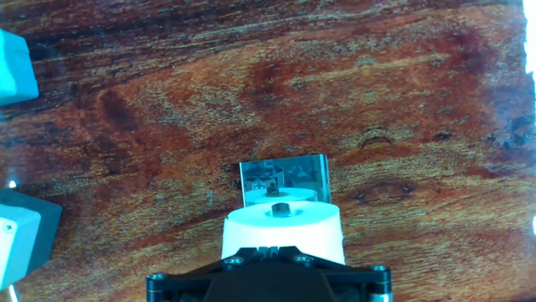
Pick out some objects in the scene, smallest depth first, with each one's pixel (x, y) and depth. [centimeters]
white plastic block: [18, 83], 40.2 cm
small rectangular mirror: [304, 178], 43.9 cm

